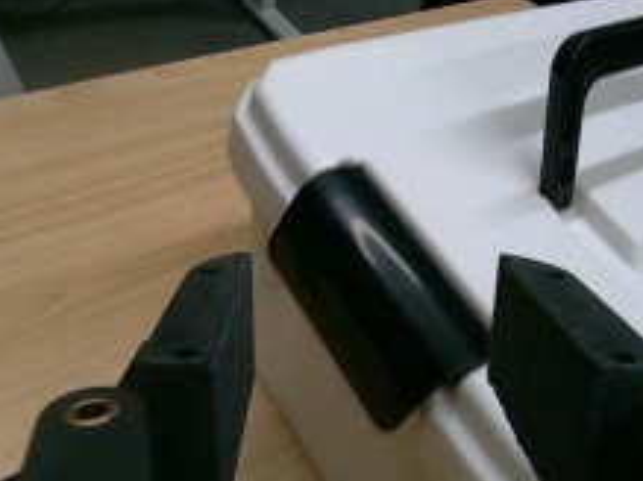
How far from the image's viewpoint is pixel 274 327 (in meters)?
0.261

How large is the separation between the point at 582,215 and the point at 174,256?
0.731 ft

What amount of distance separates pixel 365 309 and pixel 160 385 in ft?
0.314

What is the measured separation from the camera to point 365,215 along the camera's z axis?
6.84 inches

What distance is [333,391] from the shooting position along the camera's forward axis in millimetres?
229

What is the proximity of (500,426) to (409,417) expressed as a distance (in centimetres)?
2.4

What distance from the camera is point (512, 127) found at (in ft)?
0.698

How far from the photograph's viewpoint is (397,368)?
0.158 metres

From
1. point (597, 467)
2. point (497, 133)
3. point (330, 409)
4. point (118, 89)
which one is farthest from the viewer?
point (118, 89)

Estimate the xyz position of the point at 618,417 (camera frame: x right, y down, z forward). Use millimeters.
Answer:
(34, 21, 73)

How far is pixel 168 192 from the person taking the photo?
1.264ft

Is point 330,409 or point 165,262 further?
point 165,262

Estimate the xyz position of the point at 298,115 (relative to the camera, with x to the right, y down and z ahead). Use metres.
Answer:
(-0.007, -0.038, 0.196)

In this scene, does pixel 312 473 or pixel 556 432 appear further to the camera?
pixel 312 473

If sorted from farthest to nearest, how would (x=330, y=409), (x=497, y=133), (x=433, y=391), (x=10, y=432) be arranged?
(x=10, y=432) → (x=330, y=409) → (x=497, y=133) → (x=433, y=391)

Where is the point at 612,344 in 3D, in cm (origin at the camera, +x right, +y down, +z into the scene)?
(3.5, 1.3, 7.6)

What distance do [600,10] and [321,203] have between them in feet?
0.600

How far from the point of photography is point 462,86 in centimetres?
22.2

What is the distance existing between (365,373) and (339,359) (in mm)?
11

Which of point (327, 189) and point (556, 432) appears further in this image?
point (327, 189)

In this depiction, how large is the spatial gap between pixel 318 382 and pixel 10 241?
0.201 m

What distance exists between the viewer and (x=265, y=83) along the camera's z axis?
204mm

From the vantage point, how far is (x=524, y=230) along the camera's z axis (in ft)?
0.597
